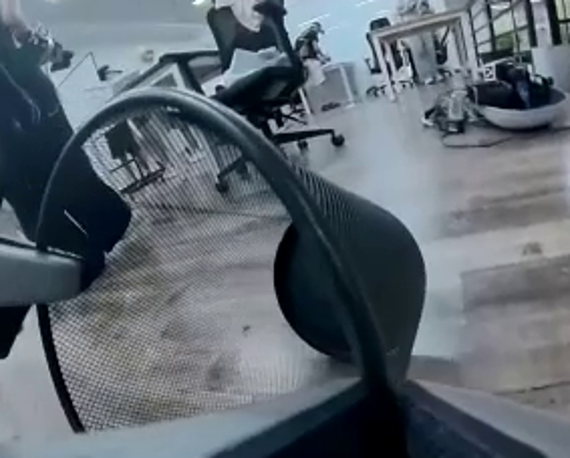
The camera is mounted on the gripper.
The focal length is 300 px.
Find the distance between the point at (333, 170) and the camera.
approx. 1168 mm
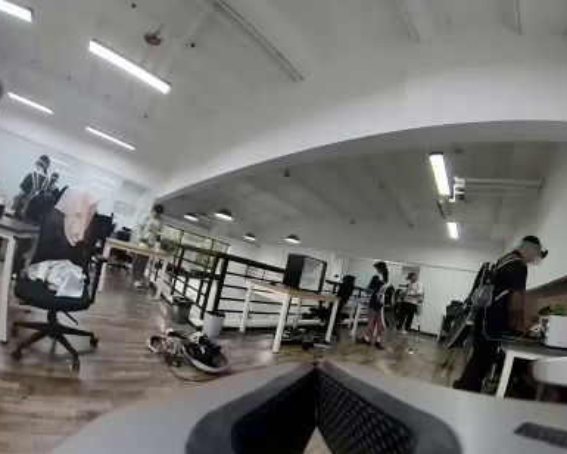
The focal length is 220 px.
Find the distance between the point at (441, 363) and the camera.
approx. 2673 mm
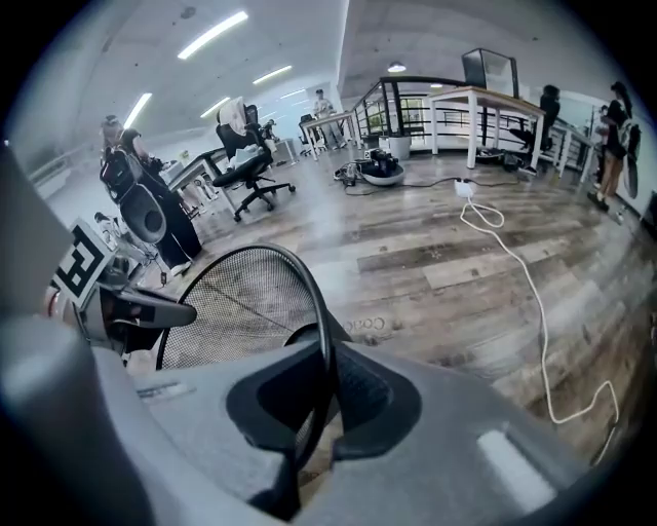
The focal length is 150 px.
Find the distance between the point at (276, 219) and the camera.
approx. 1148 mm
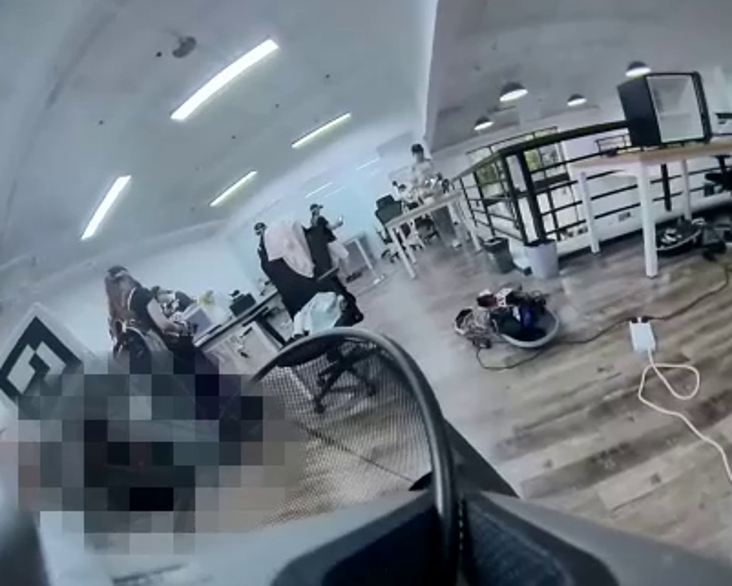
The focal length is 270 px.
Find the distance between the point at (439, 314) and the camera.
approx. 2200 mm
